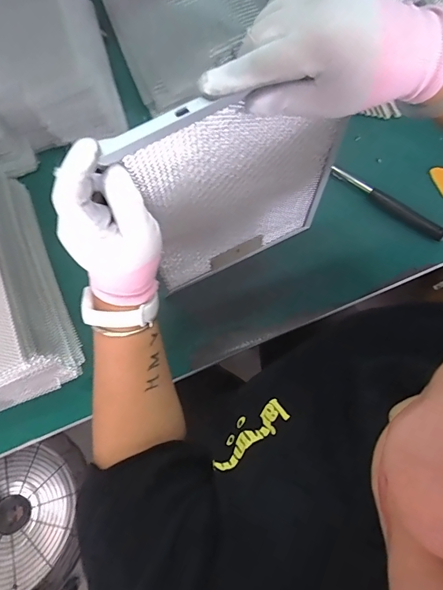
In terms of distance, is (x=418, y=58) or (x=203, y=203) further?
(x=203, y=203)

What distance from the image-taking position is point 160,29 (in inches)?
26.32

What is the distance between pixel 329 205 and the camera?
64.1 centimetres

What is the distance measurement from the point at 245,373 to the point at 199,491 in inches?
19.64

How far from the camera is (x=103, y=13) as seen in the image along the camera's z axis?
2.483 ft

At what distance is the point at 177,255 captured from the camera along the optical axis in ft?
1.618

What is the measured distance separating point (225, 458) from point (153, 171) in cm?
23.8

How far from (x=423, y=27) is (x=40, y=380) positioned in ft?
1.780

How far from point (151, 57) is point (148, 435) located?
0.633 m

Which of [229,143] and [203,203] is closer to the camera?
[229,143]

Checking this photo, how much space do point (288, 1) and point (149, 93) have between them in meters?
0.485

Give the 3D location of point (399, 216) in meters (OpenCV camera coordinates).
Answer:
(0.285, -0.126, 0.612)

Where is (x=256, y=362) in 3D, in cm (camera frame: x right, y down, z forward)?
(7.2, 14.0, 80.1)

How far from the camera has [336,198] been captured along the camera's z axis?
63.9 cm

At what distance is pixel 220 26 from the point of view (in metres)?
0.662

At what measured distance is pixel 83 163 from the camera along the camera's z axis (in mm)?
249

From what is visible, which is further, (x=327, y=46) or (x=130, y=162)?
(x=130, y=162)

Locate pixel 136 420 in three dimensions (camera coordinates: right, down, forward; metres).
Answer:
(-0.080, 0.119, 0.372)

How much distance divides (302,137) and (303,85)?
4.94 inches

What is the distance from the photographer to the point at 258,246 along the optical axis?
585 mm

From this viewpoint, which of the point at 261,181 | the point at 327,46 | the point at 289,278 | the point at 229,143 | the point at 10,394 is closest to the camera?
the point at 327,46

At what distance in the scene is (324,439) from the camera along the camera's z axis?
0.931 feet

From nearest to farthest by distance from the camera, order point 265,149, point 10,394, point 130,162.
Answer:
point 130,162, point 265,149, point 10,394
